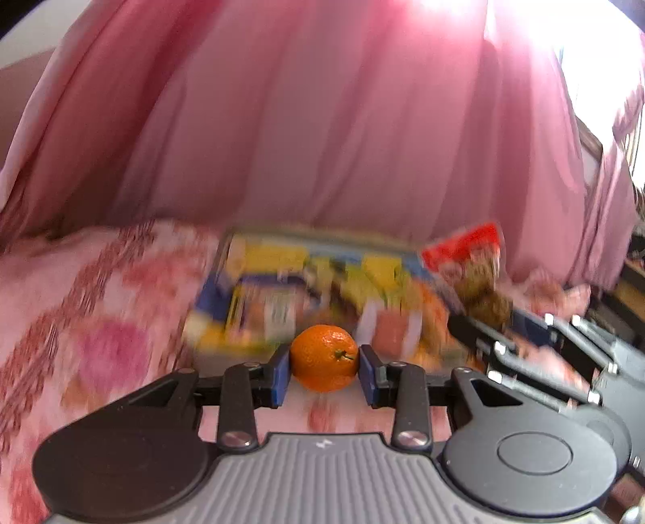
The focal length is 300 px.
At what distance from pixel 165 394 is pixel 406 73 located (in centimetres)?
58.0

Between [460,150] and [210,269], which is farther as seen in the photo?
[460,150]

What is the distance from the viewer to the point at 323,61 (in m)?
0.441

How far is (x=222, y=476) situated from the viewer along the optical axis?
0.047 metres

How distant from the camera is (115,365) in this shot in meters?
0.177

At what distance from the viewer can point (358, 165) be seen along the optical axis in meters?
0.540

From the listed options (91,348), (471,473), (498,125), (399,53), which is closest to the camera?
(471,473)

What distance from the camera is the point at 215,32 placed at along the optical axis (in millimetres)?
299

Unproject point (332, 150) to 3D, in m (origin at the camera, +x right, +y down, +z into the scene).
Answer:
(0.015, -0.243, 0.527)

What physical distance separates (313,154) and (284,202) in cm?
10.9

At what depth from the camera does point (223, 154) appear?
455mm

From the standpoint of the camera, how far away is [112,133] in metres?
0.354

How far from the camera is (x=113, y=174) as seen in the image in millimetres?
413

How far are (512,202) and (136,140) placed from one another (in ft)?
2.370

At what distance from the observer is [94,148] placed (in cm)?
33.9

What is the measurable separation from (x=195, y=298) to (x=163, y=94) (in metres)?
0.346

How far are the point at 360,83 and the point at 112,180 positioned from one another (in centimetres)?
48.6

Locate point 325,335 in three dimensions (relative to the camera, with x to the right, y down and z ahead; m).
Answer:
(0.000, 0.026, 0.137)

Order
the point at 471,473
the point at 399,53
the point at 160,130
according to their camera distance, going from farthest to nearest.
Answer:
the point at 399,53 → the point at 160,130 → the point at 471,473

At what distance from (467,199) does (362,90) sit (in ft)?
1.089

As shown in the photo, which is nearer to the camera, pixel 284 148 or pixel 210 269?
pixel 210 269

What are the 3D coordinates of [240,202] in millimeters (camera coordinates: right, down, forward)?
(-163, -148, 545)
